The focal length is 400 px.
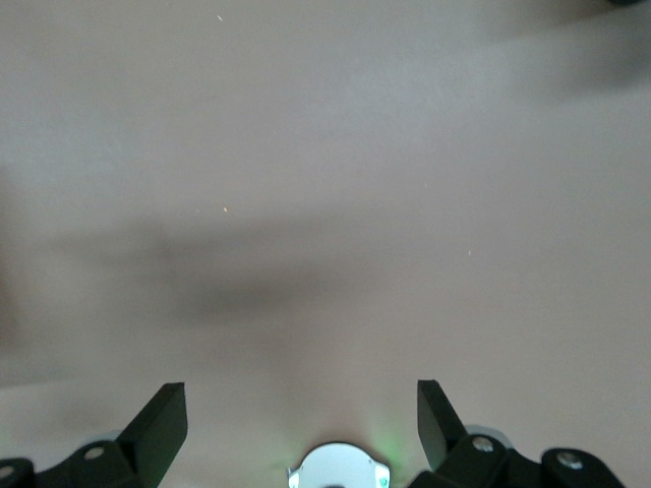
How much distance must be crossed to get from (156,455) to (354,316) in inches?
21.28

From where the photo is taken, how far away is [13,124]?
1.990ft

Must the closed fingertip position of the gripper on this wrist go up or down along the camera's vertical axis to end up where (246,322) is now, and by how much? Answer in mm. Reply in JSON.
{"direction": "down", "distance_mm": 71}

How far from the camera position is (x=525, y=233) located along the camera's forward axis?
0.606m

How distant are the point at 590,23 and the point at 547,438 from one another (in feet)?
2.178

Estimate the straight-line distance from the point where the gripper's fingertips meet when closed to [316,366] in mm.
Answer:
536

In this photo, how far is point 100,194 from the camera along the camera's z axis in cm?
62.6

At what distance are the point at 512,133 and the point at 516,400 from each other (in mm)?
446

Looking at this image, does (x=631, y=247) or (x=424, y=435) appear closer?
(x=424, y=435)

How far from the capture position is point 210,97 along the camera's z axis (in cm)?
58.2

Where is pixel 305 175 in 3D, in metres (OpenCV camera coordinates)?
(-0.034, -0.107, 0.602)

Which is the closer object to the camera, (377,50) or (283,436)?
(377,50)

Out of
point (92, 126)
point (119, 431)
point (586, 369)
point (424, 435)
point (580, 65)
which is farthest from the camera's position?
point (119, 431)

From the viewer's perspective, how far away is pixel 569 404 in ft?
2.199

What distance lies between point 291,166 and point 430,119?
217mm

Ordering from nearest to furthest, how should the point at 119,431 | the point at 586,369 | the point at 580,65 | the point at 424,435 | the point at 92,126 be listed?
the point at 424,435 → the point at 580,65 → the point at 92,126 → the point at 586,369 → the point at 119,431

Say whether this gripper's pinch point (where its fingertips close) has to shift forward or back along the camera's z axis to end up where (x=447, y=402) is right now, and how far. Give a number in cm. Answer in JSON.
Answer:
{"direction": "back", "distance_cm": 3.4}

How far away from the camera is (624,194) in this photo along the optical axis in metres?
0.584

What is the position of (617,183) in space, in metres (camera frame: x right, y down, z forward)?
(0.432, -0.093, 0.581)

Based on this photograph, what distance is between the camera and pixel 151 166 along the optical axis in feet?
2.005

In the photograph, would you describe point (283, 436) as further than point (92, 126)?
Yes

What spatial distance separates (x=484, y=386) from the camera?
67.1 cm

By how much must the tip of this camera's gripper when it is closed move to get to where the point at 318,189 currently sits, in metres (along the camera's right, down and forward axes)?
(-0.003, -0.146, 0.442)

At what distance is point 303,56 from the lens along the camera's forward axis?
562mm

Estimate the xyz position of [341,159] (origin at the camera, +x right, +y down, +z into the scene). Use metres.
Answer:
(0.020, -0.130, 0.594)

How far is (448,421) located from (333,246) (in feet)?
1.678

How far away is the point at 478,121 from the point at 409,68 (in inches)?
4.97
